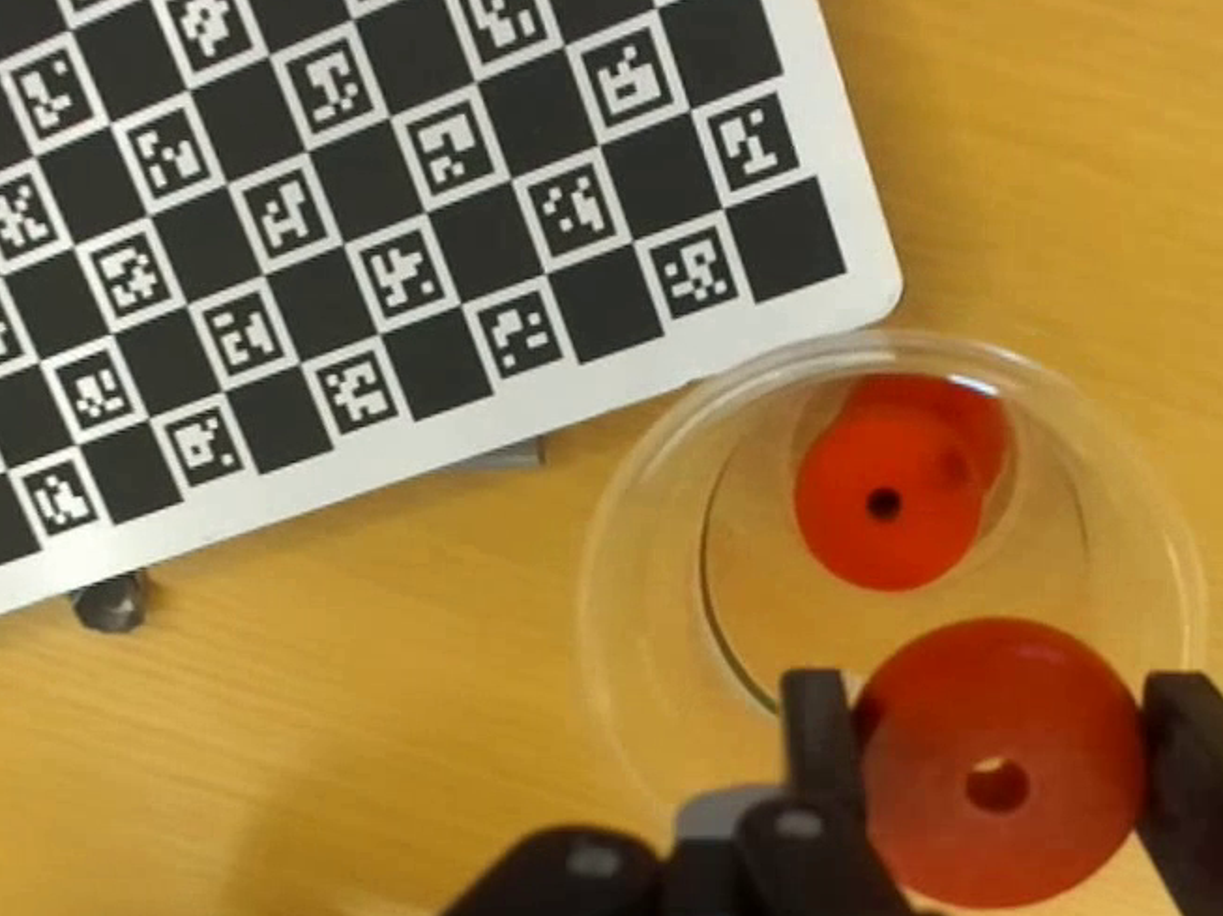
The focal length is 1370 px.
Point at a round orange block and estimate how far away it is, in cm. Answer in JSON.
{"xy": [991, 710], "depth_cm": 16.5}
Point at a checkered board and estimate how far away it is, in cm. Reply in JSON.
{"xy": [334, 177], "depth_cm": 28.8}
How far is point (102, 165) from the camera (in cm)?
29.6
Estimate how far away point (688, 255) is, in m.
0.281
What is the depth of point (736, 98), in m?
0.271
